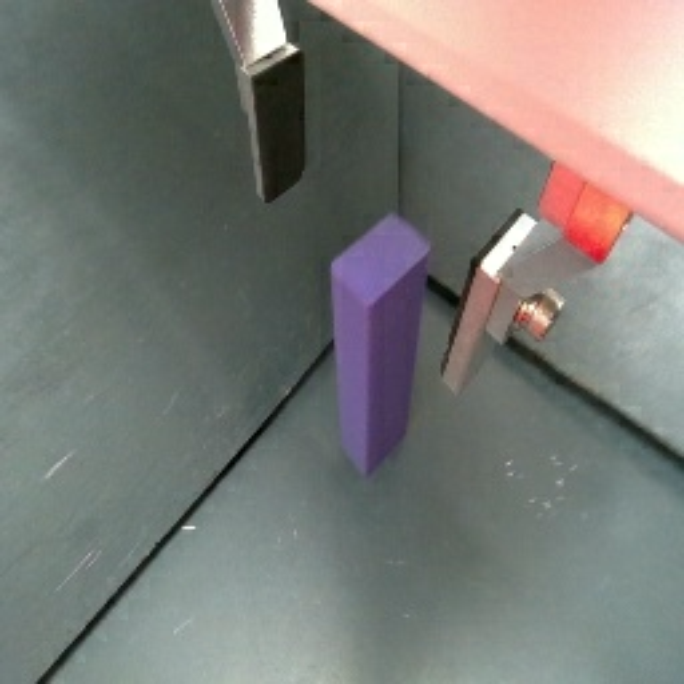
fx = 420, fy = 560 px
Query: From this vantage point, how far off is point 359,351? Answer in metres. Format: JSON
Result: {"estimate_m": 0.159}
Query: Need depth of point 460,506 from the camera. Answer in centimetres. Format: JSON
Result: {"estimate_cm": 20.9}
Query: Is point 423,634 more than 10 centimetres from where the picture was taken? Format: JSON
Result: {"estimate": true}
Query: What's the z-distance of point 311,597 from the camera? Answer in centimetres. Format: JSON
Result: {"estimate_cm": 19.2}
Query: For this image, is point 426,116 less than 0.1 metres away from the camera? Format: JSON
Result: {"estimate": false}
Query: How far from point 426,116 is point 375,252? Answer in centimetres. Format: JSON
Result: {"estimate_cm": 15.4}
